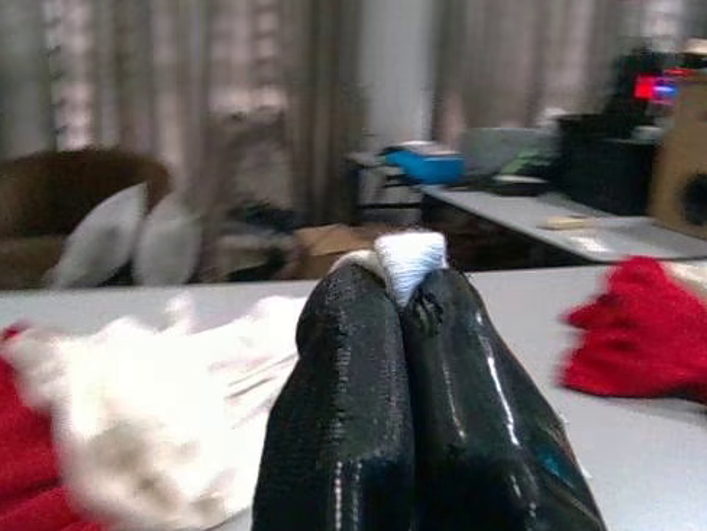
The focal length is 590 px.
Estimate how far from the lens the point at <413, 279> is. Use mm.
About 86 mm.
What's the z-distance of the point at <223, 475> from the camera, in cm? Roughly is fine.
About 40 cm.
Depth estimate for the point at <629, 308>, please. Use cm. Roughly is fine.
About 66 cm.
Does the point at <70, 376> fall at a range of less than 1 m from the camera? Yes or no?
Yes.
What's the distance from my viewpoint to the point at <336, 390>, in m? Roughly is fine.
About 0.06 m.
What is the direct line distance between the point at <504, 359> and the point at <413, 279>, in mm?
About 20 mm.
